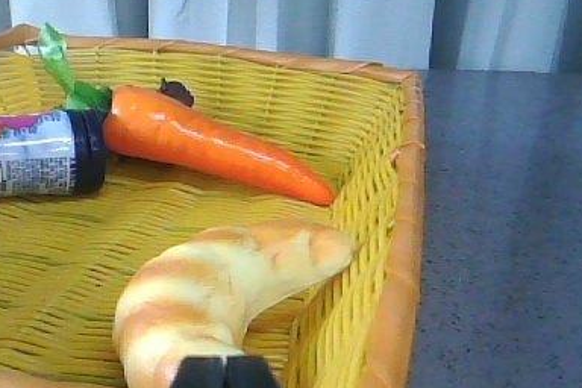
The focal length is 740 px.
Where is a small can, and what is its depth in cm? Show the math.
Location: (43, 153)
Endpoints: (26, 113), (29, 192)
Span in the image = sqrt((29 - 26)**2 + (192 - 113)**2) = 79 px
Actual span ~ 4.2 cm
Depth = focal length * actual span / span in the image = 740 * 4.2 / 79 = 39.3 cm
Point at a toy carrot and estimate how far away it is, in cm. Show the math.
Location: (147, 125)
Endpoints: (50, 74), (330, 200)
Span in the image = sqrt((330 - 50)**2 + (200 - 74)**2) = 307 px
Actual span ~ 18.3 cm
Depth = focal length * actual span / span in the image = 740 * 18.3 / 307 = 44.1 cm
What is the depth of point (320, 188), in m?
0.42
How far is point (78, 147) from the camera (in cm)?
40.3
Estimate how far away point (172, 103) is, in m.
0.43
